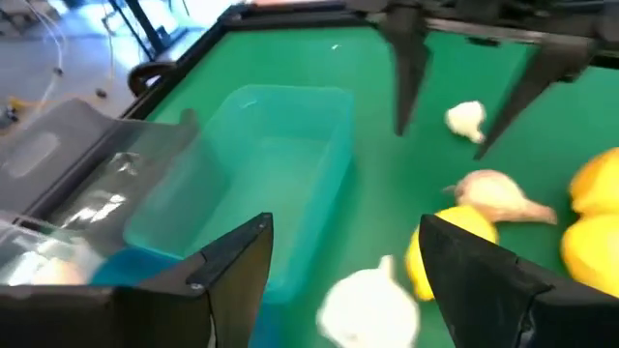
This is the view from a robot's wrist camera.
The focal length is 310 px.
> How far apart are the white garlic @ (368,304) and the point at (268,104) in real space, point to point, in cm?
Roughly 21.7 centimeters in a straight line.
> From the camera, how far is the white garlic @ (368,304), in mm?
178 millimeters or so.
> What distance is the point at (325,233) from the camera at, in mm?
Maybe 265 millimeters.
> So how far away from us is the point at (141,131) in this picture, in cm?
Somewhere near 33.2 centimeters.
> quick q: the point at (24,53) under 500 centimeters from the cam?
Yes
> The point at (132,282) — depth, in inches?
It's 8.7 inches away.
